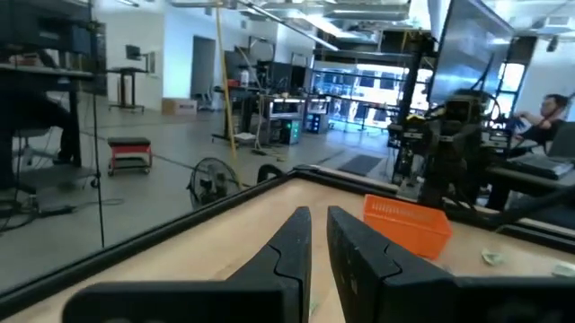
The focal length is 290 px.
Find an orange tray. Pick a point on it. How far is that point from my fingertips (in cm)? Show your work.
Where the fingertips would meet: pixel (316, 214), depth: about 11.0 cm
Orange tray: pixel (414, 232), depth: about 49.5 cm
Forward = object depth - fingertip depth = 49.5 - 11.0 = 38.5 cm
Right of the fingertips: about 20.3 cm
Down from the fingertips: about 9.9 cm
Straight-line distance = sqrt(forward^2 + right^2 + down^2) = sqrt(38.5^2 + 20.3^2 + 9.9^2) = 44.6 cm
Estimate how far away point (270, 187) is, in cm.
72.6
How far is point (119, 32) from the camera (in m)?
5.179
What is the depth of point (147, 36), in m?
5.300
